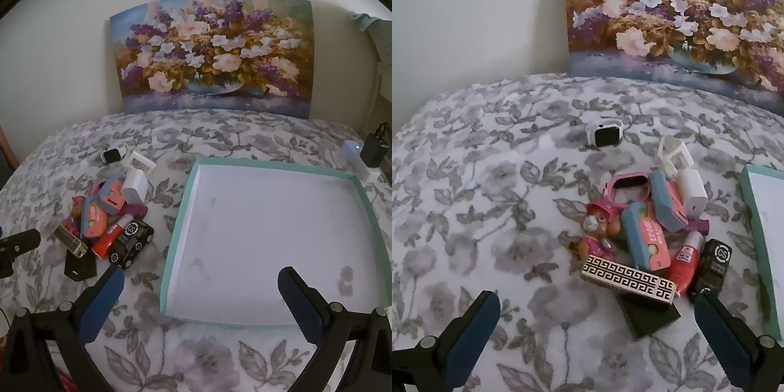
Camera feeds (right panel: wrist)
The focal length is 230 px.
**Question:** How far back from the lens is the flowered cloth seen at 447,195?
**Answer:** Around 30.2cm.

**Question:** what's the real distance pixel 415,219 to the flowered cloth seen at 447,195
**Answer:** Around 6.7cm.

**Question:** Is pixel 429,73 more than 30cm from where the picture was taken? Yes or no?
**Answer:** Yes.

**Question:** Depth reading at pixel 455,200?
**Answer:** Around 29.4cm.

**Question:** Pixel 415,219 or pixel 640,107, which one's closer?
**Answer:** Pixel 415,219.

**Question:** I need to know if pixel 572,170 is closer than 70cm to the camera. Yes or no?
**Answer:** Yes.

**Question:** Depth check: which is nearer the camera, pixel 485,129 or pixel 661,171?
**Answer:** Pixel 661,171.

